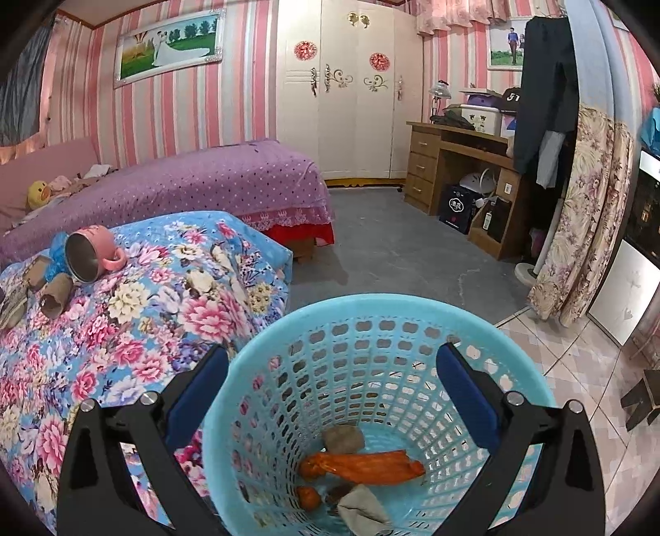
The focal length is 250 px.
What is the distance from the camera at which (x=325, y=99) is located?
6.410 ft

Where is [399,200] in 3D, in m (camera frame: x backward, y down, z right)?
(-2.182, -0.635, 0.621)

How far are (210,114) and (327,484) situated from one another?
3.033 meters

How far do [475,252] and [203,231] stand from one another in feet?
4.918

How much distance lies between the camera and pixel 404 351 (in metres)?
0.248

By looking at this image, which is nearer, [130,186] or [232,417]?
[232,417]

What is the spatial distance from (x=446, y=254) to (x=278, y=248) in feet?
3.713

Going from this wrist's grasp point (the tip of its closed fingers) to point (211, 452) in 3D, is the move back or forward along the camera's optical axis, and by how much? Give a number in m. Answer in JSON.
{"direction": "back", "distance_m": 0.026}

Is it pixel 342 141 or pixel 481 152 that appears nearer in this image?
pixel 481 152

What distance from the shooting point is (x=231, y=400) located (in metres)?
0.142

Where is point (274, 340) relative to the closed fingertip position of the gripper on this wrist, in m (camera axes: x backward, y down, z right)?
(-0.061, 0.018, -0.045)

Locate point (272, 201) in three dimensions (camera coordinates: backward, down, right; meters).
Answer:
(-0.962, -0.273, -0.230)

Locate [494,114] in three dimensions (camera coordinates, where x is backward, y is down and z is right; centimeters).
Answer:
(-128.5, -113.0, 117.8)

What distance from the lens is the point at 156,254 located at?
11.26 inches

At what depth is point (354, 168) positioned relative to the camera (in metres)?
2.420

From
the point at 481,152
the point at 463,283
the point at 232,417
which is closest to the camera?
the point at 232,417

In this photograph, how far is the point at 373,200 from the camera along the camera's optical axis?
2143mm

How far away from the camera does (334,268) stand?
1.207 metres

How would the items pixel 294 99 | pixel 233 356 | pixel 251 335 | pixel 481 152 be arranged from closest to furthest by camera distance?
pixel 233 356 < pixel 251 335 < pixel 481 152 < pixel 294 99

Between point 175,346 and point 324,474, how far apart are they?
0.819 feet

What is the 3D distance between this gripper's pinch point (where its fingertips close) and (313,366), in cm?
12.3

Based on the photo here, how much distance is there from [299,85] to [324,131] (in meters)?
0.517

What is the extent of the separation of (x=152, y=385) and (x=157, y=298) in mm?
102

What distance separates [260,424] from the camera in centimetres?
17.9

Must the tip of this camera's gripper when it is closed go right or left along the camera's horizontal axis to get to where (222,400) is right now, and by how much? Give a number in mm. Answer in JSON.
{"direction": "left", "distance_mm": 69}

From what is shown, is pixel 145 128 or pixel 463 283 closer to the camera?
pixel 463 283

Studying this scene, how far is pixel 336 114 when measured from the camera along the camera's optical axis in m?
2.069
